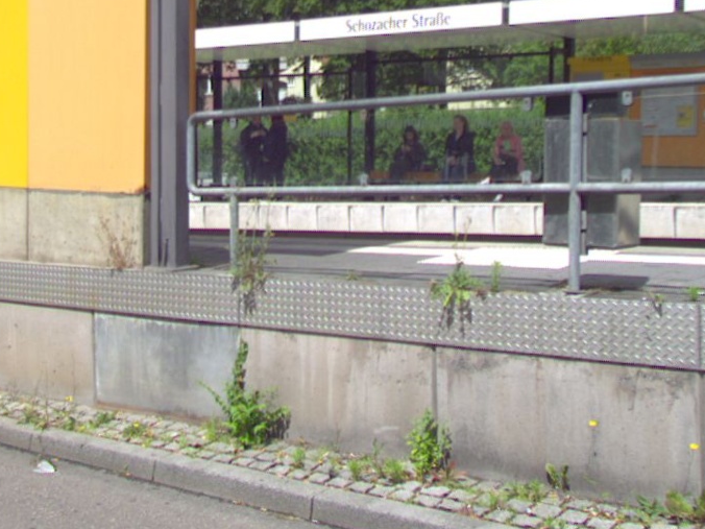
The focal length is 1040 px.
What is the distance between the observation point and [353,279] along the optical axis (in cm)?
526

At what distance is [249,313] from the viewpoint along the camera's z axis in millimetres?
5565

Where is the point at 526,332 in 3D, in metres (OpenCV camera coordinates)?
(0.74, 0.28, 4.70)

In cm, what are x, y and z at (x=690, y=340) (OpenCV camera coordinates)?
(130, 28, 431)

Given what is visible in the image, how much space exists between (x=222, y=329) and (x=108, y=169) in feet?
4.30

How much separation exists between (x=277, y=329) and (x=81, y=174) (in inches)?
70.4

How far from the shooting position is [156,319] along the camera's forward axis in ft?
19.6

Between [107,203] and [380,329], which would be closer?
[380,329]

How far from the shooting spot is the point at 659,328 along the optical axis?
436cm

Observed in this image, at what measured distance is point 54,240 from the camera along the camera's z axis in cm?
653

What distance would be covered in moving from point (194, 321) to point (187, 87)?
1314 mm

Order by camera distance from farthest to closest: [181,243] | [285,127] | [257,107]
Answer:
1. [285,127]
2. [181,243]
3. [257,107]

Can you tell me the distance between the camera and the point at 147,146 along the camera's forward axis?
19.8ft

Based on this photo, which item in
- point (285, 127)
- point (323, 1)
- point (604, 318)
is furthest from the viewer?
point (323, 1)

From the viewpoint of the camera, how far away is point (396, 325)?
16.6 ft

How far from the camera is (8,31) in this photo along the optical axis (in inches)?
262

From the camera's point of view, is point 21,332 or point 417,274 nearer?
point 417,274

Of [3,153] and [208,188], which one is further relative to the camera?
[3,153]

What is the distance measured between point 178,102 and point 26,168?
1.41m

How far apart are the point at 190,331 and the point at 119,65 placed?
1.63 m

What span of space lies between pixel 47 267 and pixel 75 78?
1.19m

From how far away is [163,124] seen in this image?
5.92 metres

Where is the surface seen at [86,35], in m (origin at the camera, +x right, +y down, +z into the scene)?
(-1.66, -1.37, 6.23)
